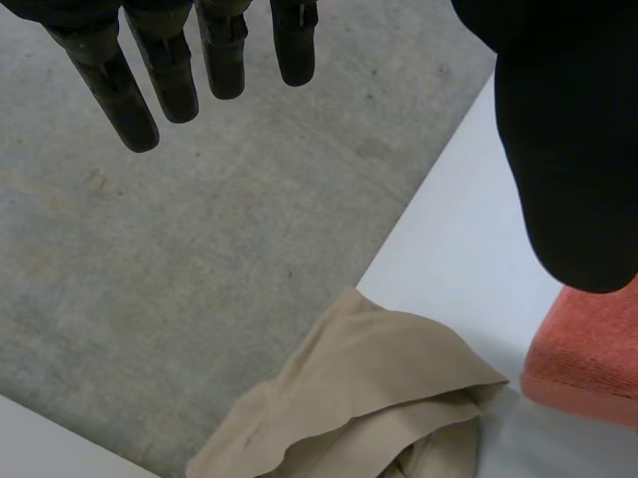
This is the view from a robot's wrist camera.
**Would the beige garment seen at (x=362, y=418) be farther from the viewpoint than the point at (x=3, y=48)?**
No

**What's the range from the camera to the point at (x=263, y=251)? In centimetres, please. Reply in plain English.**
The camera sees the point at (x=263, y=251) at a depth of 66.0 centimetres.

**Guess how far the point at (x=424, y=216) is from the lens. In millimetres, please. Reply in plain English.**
Relative to the camera, the point at (x=424, y=216) sits at a depth of 616 millimetres.

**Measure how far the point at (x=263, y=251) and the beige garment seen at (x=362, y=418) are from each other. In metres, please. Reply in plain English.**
distance from the point at (x=263, y=251) to the beige garment seen at (x=362, y=418) is roughly 0.416 metres

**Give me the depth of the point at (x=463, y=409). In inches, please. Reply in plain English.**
Seen from the camera, the point at (x=463, y=409) lies at a depth of 10.6 inches.

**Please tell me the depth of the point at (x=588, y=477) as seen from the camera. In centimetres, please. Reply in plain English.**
The range from the camera to the point at (x=588, y=477) is 22.1 centimetres.

